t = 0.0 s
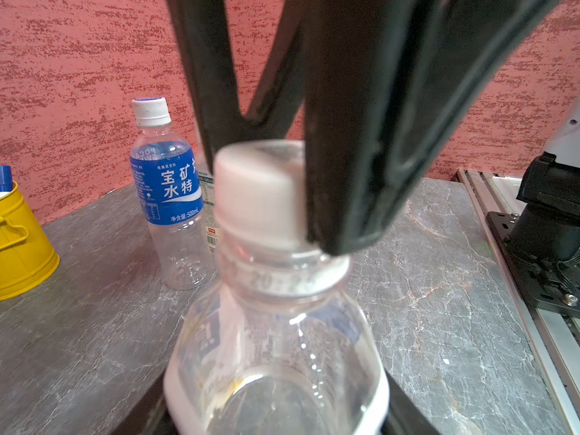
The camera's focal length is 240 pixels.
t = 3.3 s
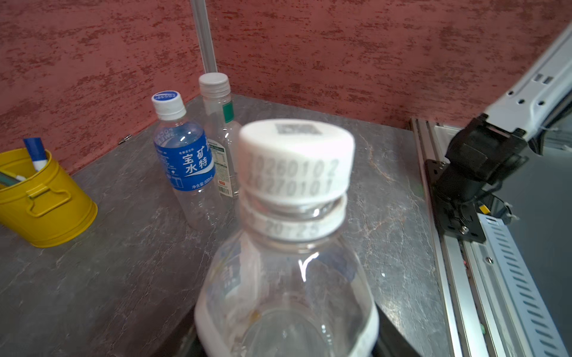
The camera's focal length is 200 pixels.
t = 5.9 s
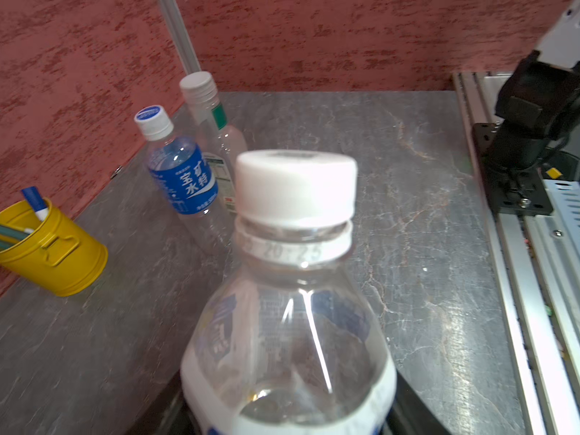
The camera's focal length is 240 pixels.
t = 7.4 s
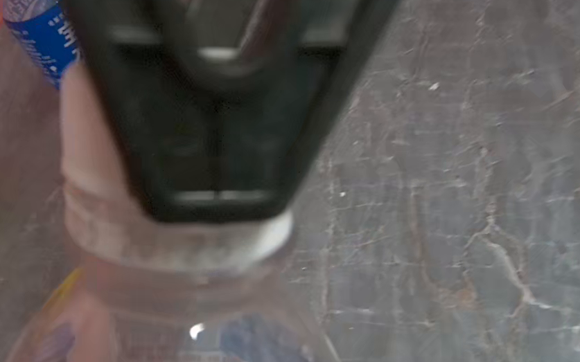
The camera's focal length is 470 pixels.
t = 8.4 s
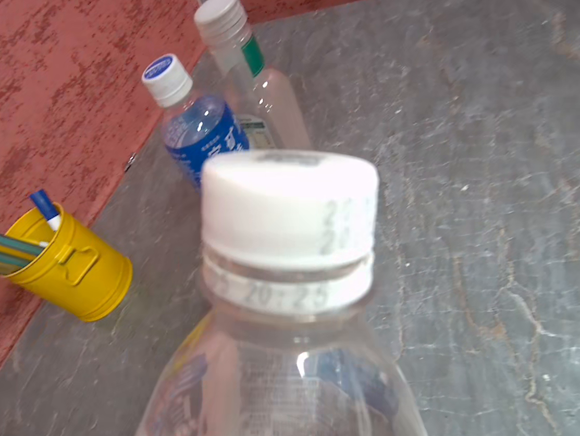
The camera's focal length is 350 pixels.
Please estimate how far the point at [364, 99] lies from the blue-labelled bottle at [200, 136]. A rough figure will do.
Approximately 29 cm.
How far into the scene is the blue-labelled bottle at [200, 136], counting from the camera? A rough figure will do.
It's about 28 cm away.
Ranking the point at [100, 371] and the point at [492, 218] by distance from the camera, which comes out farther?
The point at [100, 371] is more distant.
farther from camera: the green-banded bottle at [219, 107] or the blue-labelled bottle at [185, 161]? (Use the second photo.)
the green-banded bottle
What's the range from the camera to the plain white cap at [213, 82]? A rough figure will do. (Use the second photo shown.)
Approximately 27 cm.
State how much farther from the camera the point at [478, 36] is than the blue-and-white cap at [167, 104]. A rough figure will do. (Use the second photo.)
27 cm.
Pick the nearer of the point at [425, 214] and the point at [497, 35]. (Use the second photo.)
It looks like the point at [425, 214] is nearer.
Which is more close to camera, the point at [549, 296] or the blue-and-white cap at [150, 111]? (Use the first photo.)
The blue-and-white cap at [150, 111] is nearer.
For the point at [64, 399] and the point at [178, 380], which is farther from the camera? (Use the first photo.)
I'd go with the point at [64, 399].
